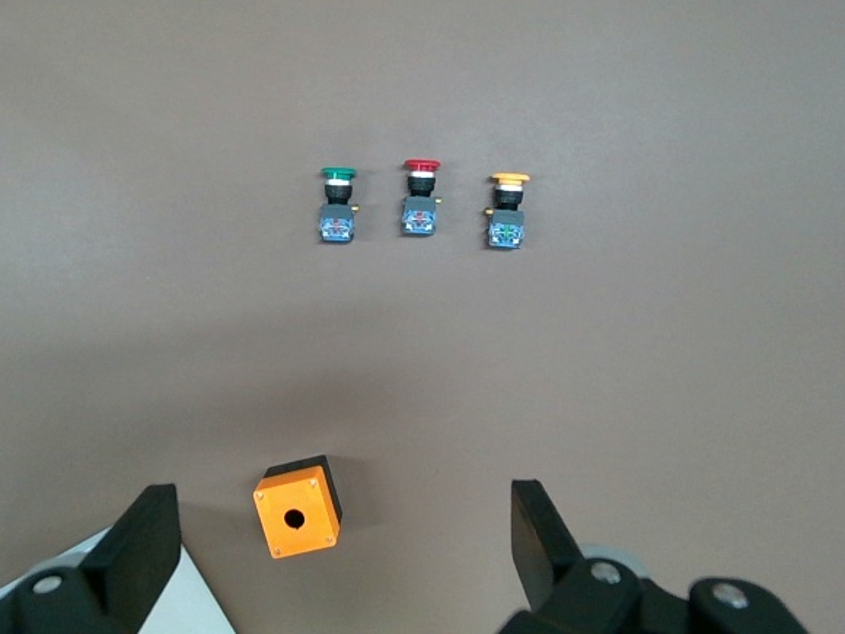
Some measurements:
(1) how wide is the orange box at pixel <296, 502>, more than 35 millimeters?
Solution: Yes
